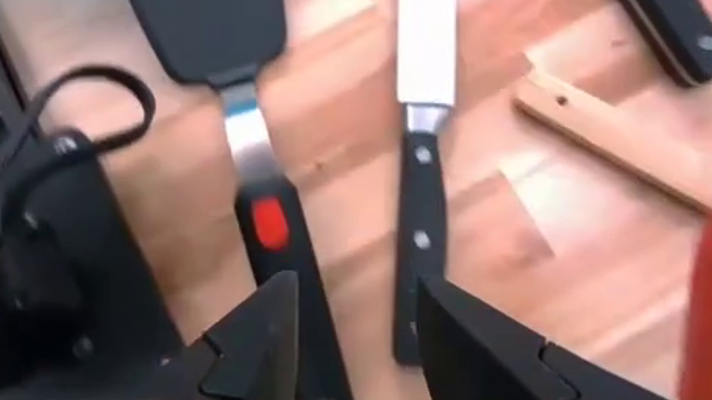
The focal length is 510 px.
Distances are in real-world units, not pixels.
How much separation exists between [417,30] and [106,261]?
17.4cm

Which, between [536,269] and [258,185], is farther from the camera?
[536,269]

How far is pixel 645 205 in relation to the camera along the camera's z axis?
0.792 ft

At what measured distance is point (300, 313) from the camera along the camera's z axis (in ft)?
0.669

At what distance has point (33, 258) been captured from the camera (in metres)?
0.189

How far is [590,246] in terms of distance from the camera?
23.7 cm

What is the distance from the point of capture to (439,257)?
0.718 feet

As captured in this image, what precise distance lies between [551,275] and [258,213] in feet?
0.439

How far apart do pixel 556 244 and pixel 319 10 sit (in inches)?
6.19

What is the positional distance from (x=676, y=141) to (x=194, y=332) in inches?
9.33

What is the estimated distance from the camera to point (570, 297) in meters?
0.233

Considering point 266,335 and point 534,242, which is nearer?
point 266,335

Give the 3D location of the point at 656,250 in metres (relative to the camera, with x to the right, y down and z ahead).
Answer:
(0.134, 0.023, 0.238)

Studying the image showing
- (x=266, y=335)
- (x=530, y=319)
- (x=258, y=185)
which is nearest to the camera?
(x=266, y=335)

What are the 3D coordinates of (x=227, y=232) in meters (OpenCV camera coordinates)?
(-0.059, 0.015, 0.228)

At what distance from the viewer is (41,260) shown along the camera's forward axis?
0.628ft

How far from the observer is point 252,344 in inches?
2.70

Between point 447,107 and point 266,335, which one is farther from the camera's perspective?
point 447,107

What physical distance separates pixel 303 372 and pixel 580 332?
0.404 ft

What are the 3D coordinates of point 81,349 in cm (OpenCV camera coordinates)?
(-11.4, 6.2, 19.9)

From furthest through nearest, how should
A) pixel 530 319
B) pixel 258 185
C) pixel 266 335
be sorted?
pixel 530 319 → pixel 258 185 → pixel 266 335

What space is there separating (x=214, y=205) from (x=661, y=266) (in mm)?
204

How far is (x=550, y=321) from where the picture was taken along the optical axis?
0.757 ft
